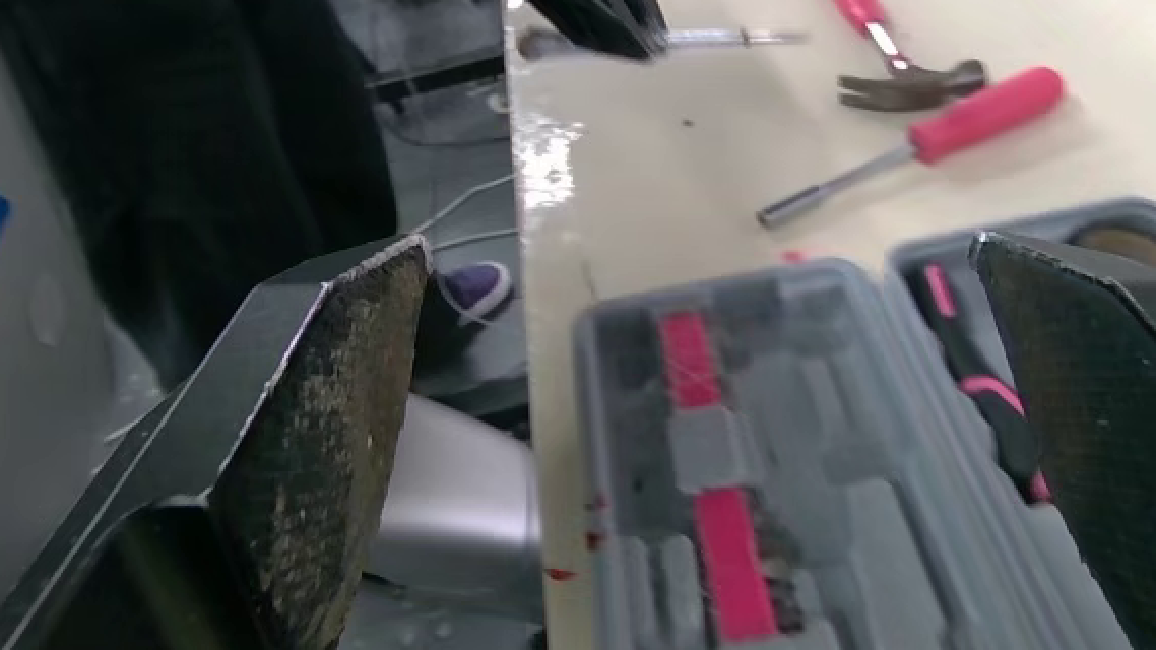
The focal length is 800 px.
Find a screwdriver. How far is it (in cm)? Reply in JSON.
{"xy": [1026, 94], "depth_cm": 37.4}
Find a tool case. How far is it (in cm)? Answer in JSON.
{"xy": [811, 531], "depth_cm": 25.4}
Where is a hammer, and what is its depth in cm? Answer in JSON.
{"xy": [915, 88], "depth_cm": 40.0}
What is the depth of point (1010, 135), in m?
0.387
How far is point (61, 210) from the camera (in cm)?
24.1
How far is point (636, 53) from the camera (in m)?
0.310
